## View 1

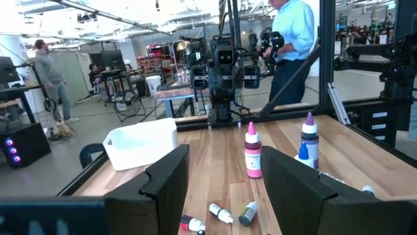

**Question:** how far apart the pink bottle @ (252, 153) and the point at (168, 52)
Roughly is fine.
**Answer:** 15 ft.

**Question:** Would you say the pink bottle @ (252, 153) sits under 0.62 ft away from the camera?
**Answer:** No.

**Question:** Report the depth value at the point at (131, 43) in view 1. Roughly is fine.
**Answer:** 15 ft.

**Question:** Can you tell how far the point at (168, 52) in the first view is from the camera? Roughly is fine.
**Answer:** 15 ft.

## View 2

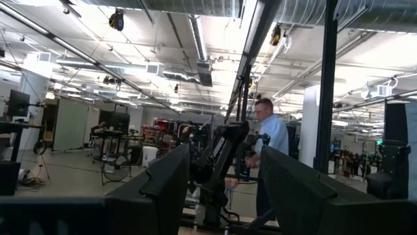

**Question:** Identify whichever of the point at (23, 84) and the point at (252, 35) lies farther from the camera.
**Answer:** The point at (23, 84).

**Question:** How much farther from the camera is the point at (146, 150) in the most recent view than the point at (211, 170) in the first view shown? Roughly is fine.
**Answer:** 14 ft.

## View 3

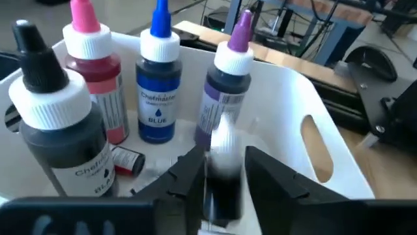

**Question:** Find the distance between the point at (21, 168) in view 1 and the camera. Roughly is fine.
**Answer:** 9 ft.

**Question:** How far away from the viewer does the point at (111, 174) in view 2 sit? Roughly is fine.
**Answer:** 14 ft.

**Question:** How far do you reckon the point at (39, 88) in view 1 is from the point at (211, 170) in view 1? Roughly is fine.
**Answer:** 14 ft.

